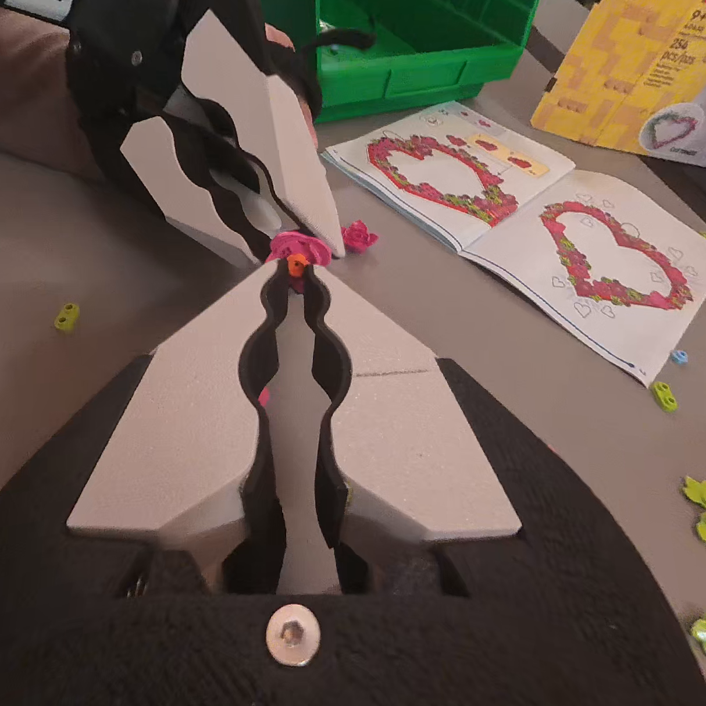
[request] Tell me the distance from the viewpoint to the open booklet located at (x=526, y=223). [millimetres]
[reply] Roughly 330 millimetres
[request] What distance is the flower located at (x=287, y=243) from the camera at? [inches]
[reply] Roughly 5.7 inches
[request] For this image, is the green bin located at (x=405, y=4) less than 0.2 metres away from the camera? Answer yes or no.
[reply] No
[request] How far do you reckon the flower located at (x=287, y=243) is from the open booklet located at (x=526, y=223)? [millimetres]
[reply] Roughly 237 millimetres
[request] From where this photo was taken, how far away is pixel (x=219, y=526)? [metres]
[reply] Roughly 0.070 metres
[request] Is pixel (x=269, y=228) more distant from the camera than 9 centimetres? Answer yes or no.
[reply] Yes
